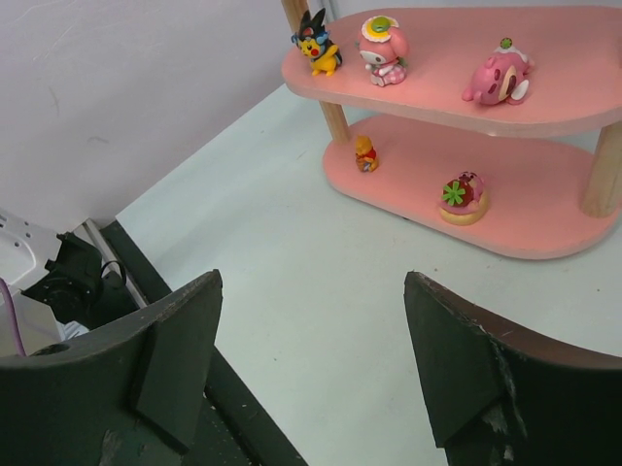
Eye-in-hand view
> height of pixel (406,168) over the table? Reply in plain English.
Its height is 2.9 centimeters.
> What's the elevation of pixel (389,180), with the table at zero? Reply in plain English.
Its height is 2.7 centimeters.
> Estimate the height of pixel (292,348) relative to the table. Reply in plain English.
It's 0.0 centimeters up.
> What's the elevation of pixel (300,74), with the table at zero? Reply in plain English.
It's 19.0 centimeters up.
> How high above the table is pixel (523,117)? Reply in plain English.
Its height is 19.0 centimeters.
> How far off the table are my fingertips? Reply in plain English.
The tips are 27.5 centimeters up.
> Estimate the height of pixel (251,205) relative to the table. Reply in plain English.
Its height is 0.0 centimeters.
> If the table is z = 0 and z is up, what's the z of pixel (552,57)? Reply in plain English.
Its height is 19.2 centimeters.
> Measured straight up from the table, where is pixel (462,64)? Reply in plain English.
It's 19.1 centimeters up.
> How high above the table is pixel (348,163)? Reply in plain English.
Its height is 2.9 centimeters.
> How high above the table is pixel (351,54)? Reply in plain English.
Its height is 19.2 centimeters.
